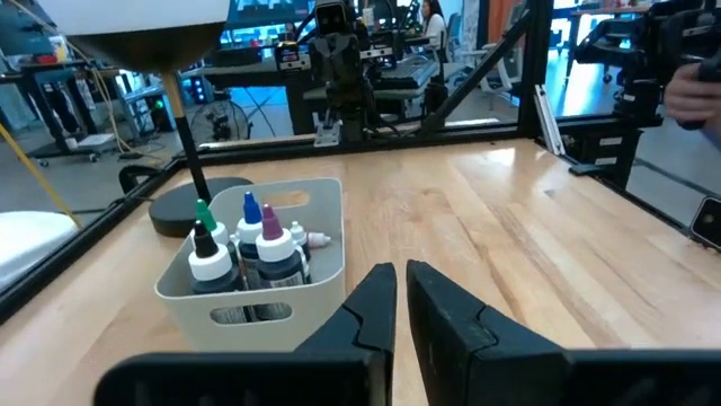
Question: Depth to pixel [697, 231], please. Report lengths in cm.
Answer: 38.9 cm

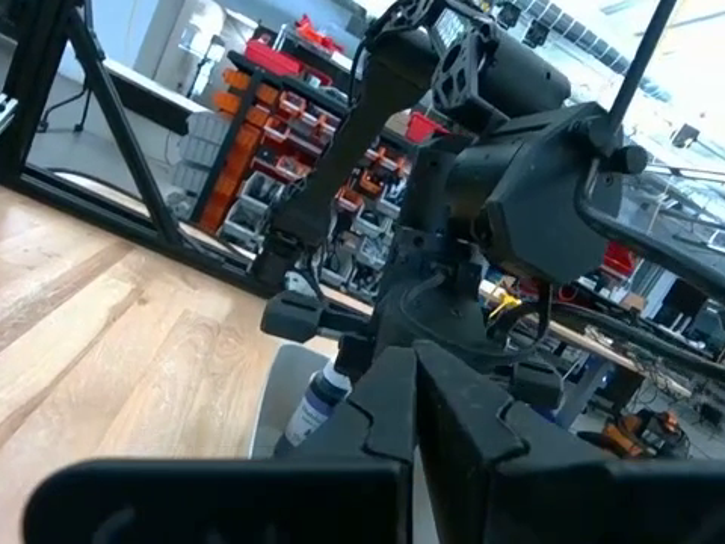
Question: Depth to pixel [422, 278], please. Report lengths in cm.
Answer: 27.6 cm

